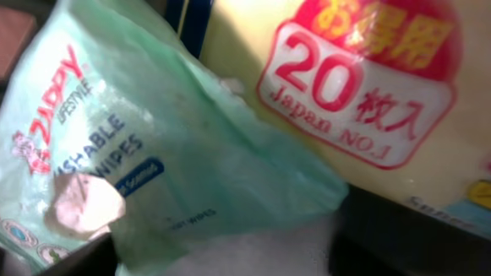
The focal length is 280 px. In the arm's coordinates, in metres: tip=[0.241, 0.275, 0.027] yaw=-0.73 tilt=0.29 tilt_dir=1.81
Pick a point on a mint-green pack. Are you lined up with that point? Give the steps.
Mint-green pack: at (120, 113)
Where the gripper would land: (225, 234)
Offset right in the picture ≈ -0.017 m
Offset up in the picture ≈ 0.051 m
Picture right, in the arm's axes = (cos(yaw), sin(yaw)) = (cos(-0.73), sin(-0.73)) = (0.745, -0.667)
Picture up, in the arm's axes = (-sin(yaw), cos(yaw)) = (0.667, 0.745)
Move = offset right × picture right + offset up × picture up = -0.017 × (0.745, -0.667) + 0.051 × (0.667, 0.745) = (0.021, 0.049) m
Target = tip + move = (0.241, 0.275) + (0.021, 0.049) = (0.262, 0.324) m
Length of the move = √(0.021² + 0.049²) = 0.053 m
Lined up (within 0.02 m)? 0.053 ≥ 0.02, so no
